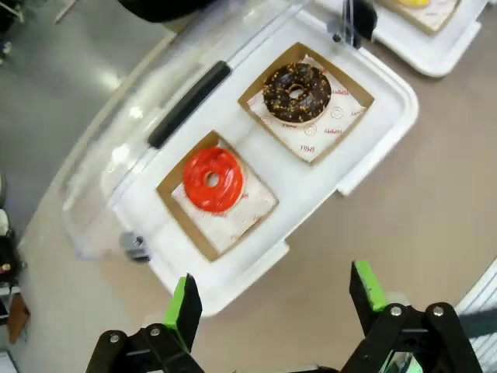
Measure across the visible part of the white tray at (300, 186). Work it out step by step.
Actual size ≈ 22.8 cm
Opposite edges: (204, 102), (312, 211)
Apparent size = √((312 − 204)² + (211 − 102)²) = 153 px
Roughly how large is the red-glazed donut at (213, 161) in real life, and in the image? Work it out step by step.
Actual size ≈ 8.9 cm
Opposite edges: (213, 147), (213, 212)
Apparent size = 212 − 147 = 65 px
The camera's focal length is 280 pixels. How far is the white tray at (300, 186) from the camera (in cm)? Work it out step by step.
Depth = focal length × actual size / apparent size = 280 × 22.8 / 153 = 41.7 cm
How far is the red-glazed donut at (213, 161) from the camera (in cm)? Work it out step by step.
Depth = focal length × actual size / apparent size = 280 × 8.9 / 65 = 38.3 cm
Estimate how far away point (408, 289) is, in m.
0.353
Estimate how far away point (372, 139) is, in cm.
37.3
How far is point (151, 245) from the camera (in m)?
0.394
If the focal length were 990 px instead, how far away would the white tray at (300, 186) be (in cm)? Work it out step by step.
Depth = focal length × actual size / apparent size = 990 × 22.8 / 153 = 147.5 cm
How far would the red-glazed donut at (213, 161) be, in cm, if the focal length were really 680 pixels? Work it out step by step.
Depth = focal length × actual size / apparent size = 680 × 8.9 / 65 = 93.1 cm
